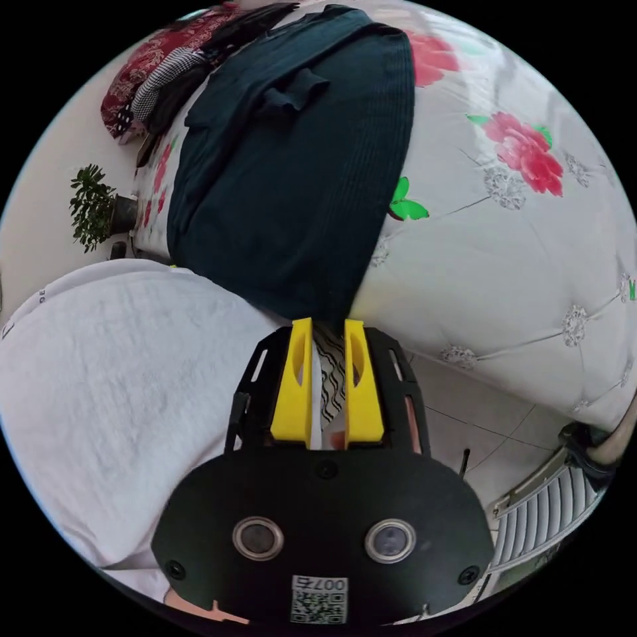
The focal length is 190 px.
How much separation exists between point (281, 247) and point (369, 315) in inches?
5.00

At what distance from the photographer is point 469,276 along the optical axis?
0.116 m

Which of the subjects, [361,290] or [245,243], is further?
[245,243]

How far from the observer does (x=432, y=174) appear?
107 mm

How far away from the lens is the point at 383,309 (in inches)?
6.62

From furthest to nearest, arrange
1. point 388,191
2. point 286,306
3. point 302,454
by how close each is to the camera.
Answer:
1. point 286,306
2. point 388,191
3. point 302,454

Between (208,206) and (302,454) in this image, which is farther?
(208,206)

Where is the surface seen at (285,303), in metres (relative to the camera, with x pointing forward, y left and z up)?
(0.230, 0.042, 0.028)

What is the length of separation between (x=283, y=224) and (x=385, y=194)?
0.381 ft

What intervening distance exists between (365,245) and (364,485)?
16.5 cm

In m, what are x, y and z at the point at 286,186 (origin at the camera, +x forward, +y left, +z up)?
(0.176, 0.037, 0.158)

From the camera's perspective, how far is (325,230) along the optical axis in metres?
0.168

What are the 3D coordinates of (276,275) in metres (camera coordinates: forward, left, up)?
(0.221, 0.053, 0.063)

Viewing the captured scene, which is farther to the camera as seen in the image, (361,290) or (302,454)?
(361,290)

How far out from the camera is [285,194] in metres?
0.180

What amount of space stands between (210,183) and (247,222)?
0.521 feet

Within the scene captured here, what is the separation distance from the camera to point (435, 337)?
153 millimetres

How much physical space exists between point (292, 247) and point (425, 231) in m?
0.137

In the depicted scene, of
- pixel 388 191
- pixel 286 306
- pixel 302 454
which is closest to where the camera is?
pixel 302 454

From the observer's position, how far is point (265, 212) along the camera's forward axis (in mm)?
201

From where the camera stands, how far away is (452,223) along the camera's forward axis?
0.367ft

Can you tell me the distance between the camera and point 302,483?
0.134 ft

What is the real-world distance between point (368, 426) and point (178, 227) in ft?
1.668
